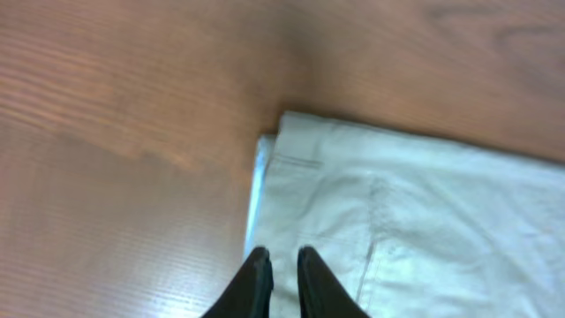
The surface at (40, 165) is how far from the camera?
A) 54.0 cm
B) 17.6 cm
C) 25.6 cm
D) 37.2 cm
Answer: C
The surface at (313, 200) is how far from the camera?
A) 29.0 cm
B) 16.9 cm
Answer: A
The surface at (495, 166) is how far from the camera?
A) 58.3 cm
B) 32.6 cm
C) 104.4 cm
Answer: B
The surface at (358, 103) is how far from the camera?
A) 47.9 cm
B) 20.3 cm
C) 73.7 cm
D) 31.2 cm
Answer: D
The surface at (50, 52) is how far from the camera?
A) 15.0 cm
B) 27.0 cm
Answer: B
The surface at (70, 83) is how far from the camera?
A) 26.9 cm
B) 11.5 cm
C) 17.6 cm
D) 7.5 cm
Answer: A
